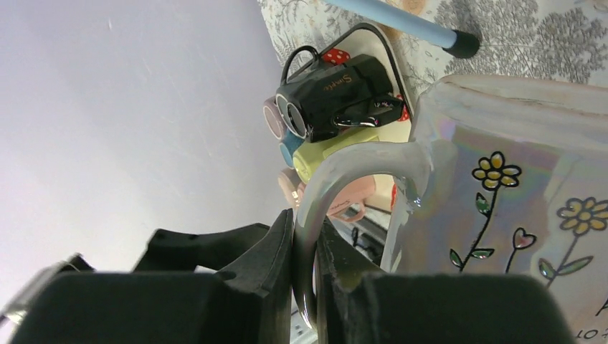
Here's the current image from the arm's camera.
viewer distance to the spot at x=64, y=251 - 627 mm.
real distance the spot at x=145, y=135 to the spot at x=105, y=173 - 111 mm.
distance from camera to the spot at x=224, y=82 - 679 mm.
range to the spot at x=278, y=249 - 91 mm.
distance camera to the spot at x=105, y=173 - 626 mm.
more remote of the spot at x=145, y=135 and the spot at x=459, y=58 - The spot at x=145, y=135.
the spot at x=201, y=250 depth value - 275 mm.
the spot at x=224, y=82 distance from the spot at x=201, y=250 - 495 mm.
